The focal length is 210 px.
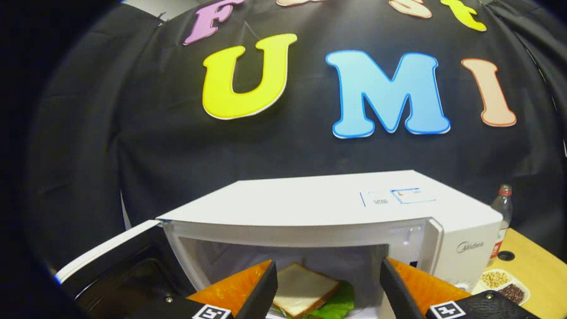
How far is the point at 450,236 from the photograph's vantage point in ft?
0.384

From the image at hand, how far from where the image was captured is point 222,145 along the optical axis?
0.576m

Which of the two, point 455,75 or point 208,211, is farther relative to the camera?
point 455,75

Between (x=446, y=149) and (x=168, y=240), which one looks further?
(x=446, y=149)

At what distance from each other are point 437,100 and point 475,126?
15.4cm

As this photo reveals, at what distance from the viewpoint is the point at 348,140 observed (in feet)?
1.614

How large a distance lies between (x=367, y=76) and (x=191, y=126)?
0.549 meters

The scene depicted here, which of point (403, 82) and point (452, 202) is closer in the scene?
point (452, 202)

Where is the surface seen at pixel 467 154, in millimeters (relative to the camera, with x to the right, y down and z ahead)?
(510, -32, 397)

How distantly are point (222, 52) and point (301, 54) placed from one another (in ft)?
0.920

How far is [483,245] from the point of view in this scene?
0.105 meters

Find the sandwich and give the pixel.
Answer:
[307, 299]

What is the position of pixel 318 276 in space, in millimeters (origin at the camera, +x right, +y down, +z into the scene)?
(49, 218, 277)

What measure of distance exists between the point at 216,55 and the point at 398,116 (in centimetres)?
62.5

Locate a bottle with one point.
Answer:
(500, 206)

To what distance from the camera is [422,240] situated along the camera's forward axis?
146 mm

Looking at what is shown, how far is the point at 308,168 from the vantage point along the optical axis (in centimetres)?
51.5

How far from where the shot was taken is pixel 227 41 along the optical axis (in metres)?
0.597

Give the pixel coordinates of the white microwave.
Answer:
(324,206)

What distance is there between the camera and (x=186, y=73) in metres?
0.627
